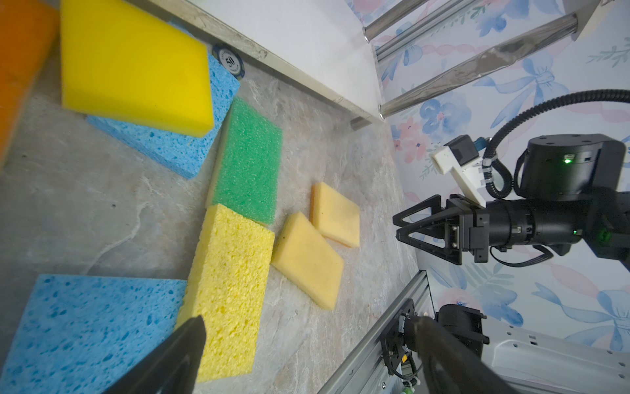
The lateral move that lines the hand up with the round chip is 3.5 inches to the left.
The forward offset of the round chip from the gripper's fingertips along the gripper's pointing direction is 9.3 inches.
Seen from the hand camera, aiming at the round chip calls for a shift up.
